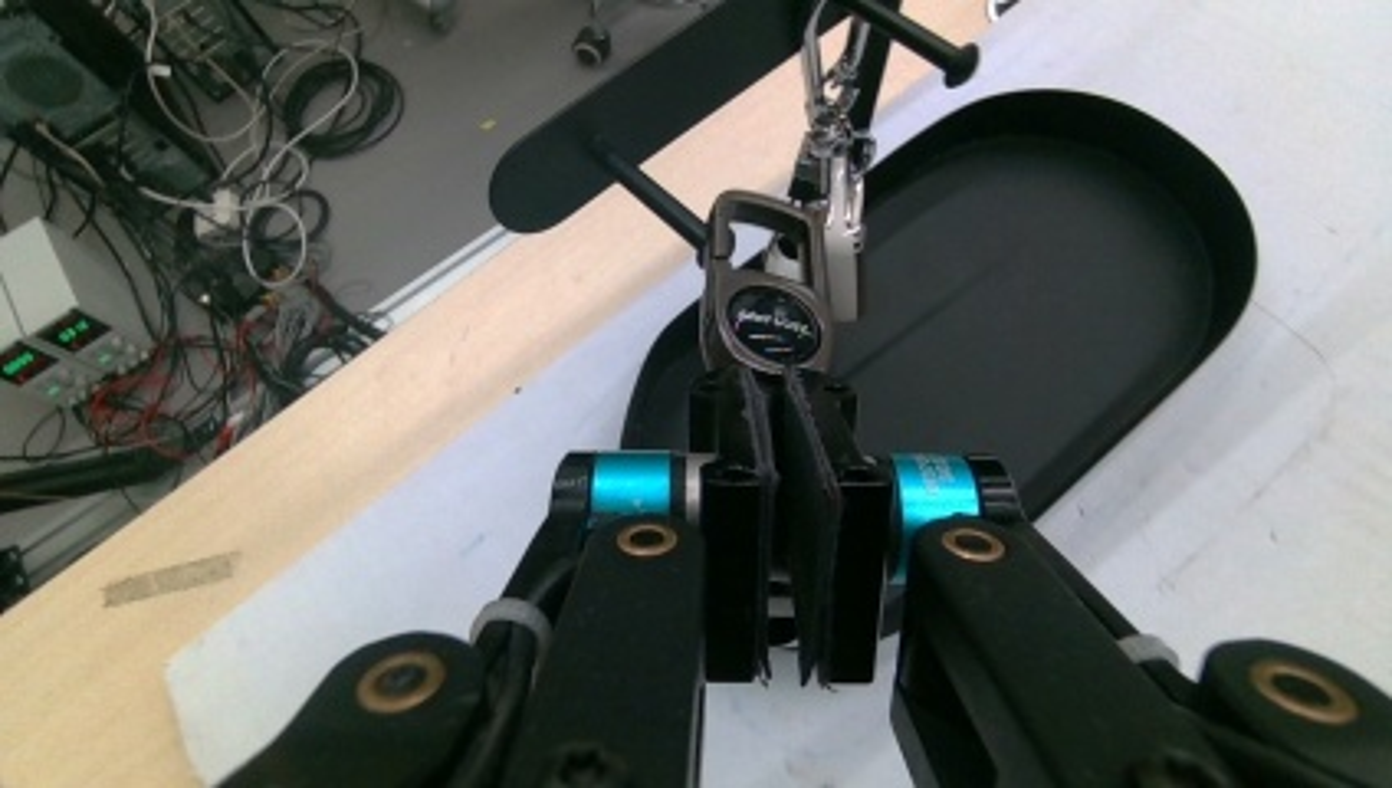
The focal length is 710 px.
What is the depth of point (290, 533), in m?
0.334
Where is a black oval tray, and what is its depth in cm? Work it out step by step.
Location: (1062, 251)
Opposite edges: (897, 156), (1143, 416)
Apparent span = √((1143 − 897)² + (416 − 156)²) = 358 px
True span ≈ 15.9 cm
Distance = focal length × true span / apparent span = 710 × 15.9 / 358 = 31.5 cm
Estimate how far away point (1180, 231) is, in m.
0.323
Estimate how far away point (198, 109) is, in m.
1.295
